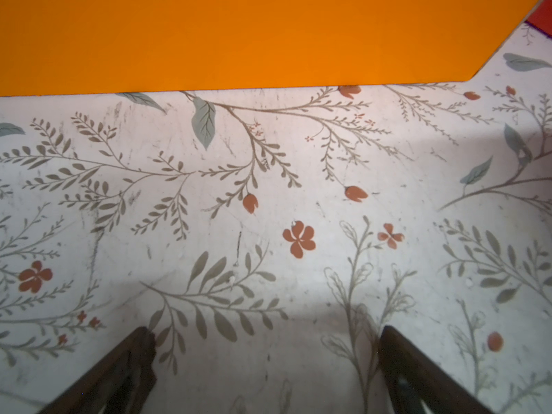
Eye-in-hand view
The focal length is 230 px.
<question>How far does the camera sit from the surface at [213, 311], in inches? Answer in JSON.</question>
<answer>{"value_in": 4.0}</answer>
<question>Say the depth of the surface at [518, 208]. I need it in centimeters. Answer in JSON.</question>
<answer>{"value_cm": 13.0}</answer>
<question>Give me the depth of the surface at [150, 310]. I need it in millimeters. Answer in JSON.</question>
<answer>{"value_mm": 102}</answer>
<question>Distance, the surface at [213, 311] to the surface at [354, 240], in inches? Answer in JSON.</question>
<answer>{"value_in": 2.9}</answer>
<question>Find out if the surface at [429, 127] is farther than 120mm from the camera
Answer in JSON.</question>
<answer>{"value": true}</answer>
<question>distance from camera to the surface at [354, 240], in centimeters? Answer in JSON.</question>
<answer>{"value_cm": 11.9}</answer>
